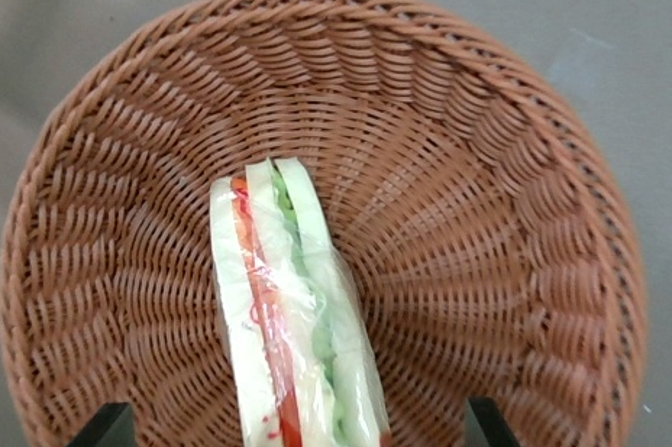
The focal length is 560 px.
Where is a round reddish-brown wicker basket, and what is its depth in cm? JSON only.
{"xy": [494, 167], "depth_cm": 27.0}
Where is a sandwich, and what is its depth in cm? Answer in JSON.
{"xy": [288, 326], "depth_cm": 20.9}
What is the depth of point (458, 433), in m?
0.280
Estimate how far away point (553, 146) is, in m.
0.225
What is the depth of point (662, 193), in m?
0.276
